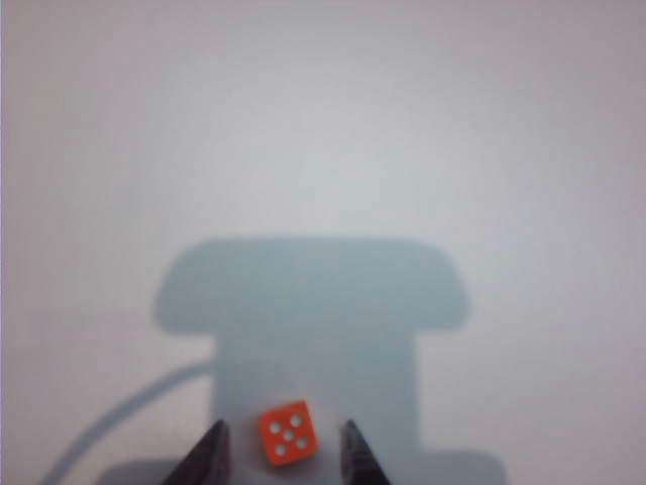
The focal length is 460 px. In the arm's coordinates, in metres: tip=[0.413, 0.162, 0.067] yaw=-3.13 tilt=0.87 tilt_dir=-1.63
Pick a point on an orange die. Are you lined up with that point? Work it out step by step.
Orange die: at (288, 434)
Going straight down, the gripper lands at: (286, 416)
Offset right in the image ≈ 0.001 m
Offset up in the image ≈ -0.005 m
Image right, in the arm's axes = (cos(yaw), sin(yaw)) = (cos(-3.13), sin(-3.13)) = (-1.000, -0.012)
Image up, in the arm's axes = (-sin(yaw), cos(yaw)) = (0.012, -1.000)
Move = offset right × image right + offset up × image up = 0.001 × (-1.000, -0.012) + (-0.005) × (0.012, -1.000) = (-0.001, 0.005) m
Goal = tip + move = (0.413, 0.162) + (-0.001, 0.005) = (0.412, 0.167) m
Length of the move = √((-0.001)² + 0.005²) = 0.005 m
Lined up (within 0.02 m)? 0.005 < 0.02, so yes
